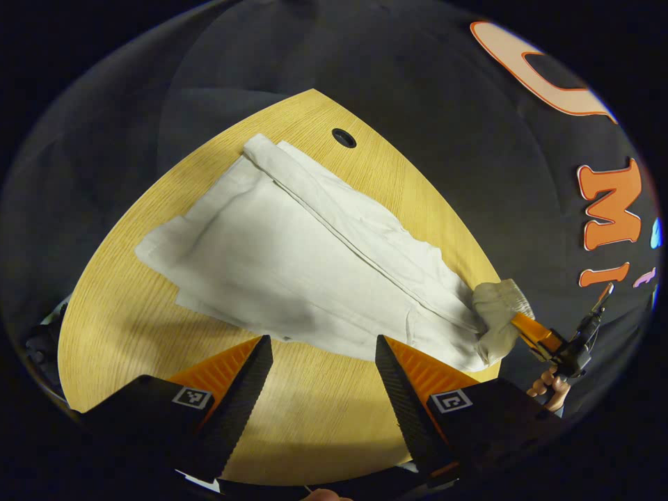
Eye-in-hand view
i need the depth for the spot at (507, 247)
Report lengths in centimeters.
Approx. 63.0 centimeters.
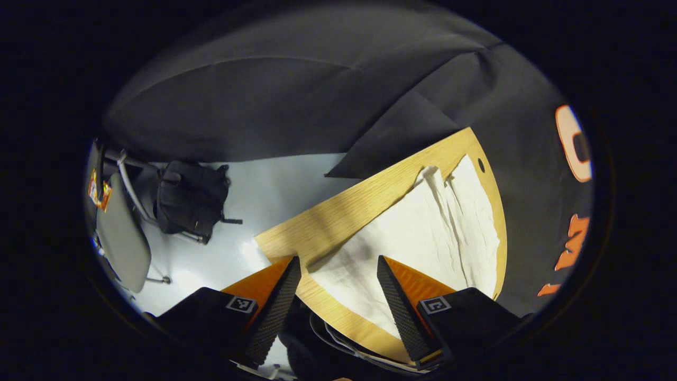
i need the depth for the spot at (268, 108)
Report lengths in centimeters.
Approx. 44.3 centimeters.
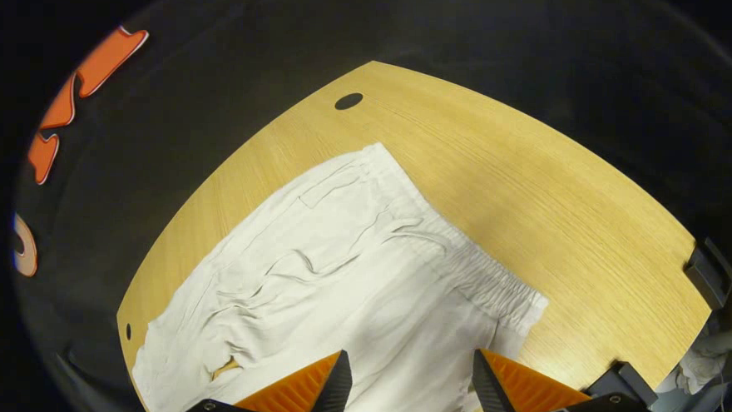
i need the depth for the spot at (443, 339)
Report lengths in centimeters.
Approx. 17.9 centimeters.
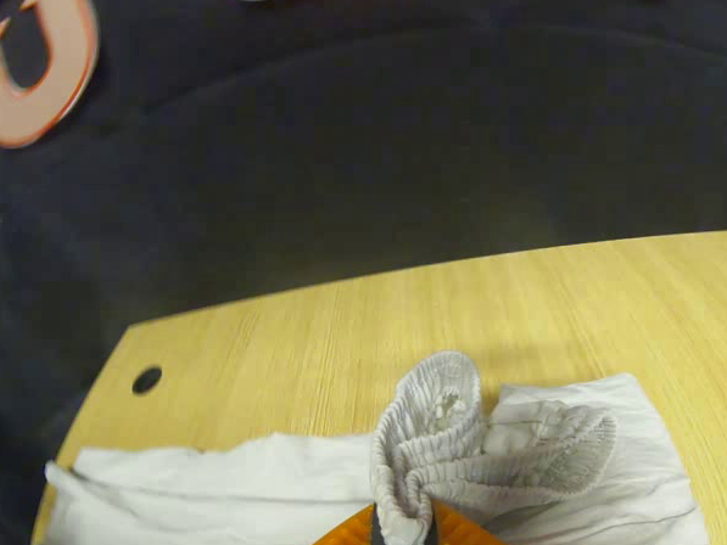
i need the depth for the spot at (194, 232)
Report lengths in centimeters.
Approx. 50.2 centimeters.
